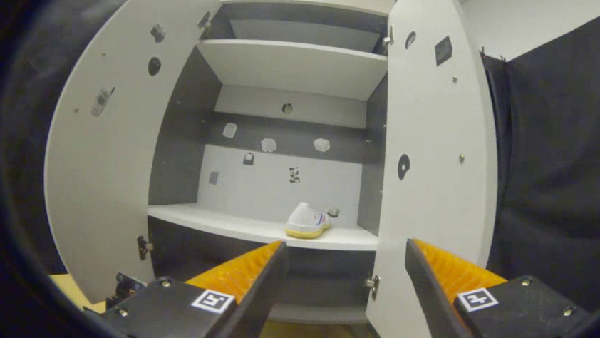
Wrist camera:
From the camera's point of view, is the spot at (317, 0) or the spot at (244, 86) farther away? the spot at (244, 86)
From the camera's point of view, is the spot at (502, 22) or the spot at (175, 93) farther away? the spot at (502, 22)
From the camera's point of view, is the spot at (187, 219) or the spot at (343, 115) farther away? the spot at (343, 115)
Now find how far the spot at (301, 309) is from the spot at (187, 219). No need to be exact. 13 in
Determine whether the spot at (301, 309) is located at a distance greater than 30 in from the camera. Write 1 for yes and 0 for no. 0
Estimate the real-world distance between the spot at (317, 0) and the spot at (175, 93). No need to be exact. 17 in
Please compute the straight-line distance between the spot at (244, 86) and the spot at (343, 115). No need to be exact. 14 in
